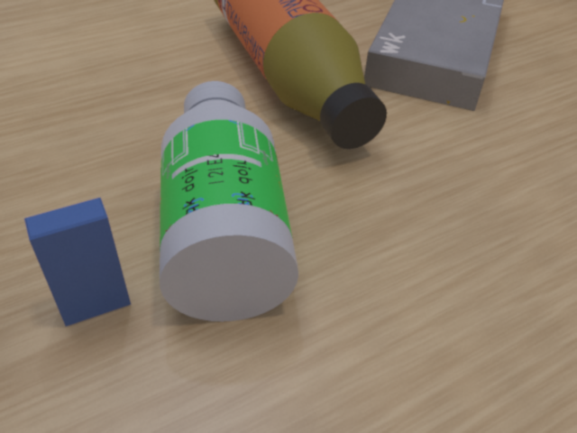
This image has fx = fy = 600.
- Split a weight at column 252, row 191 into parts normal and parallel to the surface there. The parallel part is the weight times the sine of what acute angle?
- approx. 25°
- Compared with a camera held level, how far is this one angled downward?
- approx. 46°
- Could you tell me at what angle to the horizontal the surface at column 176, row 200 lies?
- approx. 44°
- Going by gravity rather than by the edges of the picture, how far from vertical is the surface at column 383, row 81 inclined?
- approx. 0°
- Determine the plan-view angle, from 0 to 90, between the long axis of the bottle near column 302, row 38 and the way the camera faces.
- approx. 24°
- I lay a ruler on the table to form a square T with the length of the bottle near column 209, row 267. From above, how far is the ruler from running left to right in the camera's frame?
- approx. 10°
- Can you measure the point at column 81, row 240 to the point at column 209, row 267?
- approx. 4 centimeters
